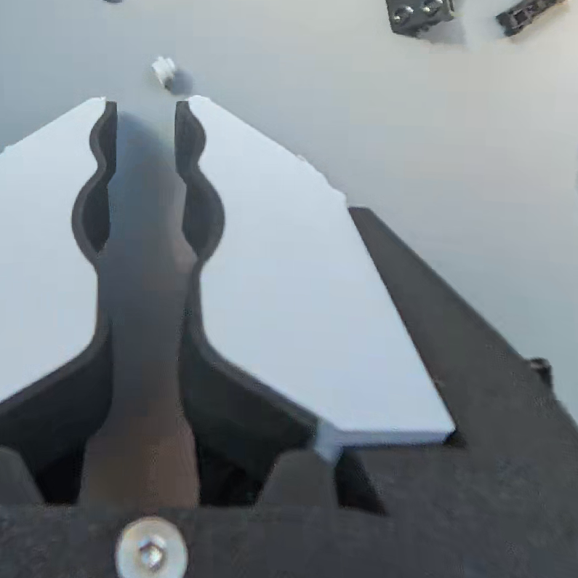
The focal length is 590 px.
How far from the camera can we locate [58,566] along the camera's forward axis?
0.171 feet

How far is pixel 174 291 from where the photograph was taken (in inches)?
5.85

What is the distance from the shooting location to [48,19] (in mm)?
124

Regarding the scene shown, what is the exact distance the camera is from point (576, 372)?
0.21m

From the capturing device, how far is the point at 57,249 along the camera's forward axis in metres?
0.08

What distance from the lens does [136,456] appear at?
0.485ft

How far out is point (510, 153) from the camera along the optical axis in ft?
0.65

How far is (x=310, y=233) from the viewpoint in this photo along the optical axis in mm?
93

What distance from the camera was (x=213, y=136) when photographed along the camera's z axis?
0.11m
